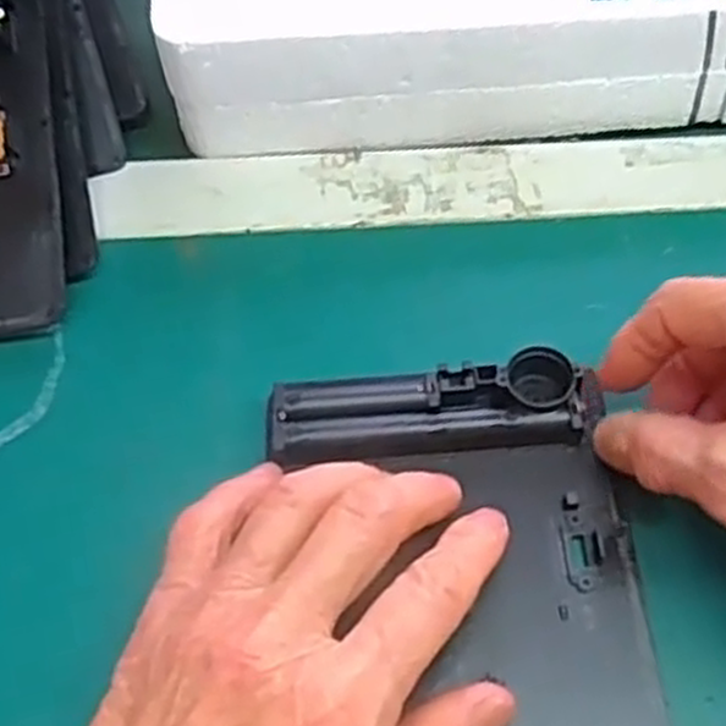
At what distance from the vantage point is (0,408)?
334 mm

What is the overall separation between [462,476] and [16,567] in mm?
136

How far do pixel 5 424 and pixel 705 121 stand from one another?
0.964 ft

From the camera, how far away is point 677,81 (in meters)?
0.374

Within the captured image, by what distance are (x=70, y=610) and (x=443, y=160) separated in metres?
0.210

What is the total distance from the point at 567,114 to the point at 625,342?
0.136 meters

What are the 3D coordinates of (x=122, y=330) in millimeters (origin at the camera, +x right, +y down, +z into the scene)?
(-81, -12, 346)

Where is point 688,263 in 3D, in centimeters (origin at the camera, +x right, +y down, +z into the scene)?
(12.2, -3.7, 35.0)

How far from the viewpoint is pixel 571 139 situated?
38.9cm

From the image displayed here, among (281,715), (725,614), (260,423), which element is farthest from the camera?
(260,423)

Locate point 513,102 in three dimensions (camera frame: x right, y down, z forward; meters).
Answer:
(0.060, -0.105, 0.378)

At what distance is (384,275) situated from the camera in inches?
13.77

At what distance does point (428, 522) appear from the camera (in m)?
0.271

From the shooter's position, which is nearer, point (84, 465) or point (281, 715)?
point (281, 715)

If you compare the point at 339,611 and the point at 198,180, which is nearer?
the point at 339,611

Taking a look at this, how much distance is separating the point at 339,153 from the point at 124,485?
157 mm

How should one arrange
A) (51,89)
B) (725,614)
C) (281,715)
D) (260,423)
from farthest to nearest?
(51,89) > (260,423) > (725,614) > (281,715)

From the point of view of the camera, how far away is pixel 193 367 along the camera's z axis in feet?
1.101

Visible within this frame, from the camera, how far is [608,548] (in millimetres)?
293

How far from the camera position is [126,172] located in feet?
1.257

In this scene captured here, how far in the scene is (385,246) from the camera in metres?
0.361

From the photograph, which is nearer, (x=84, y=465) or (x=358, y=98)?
(x=84, y=465)

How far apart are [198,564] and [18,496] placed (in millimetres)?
78
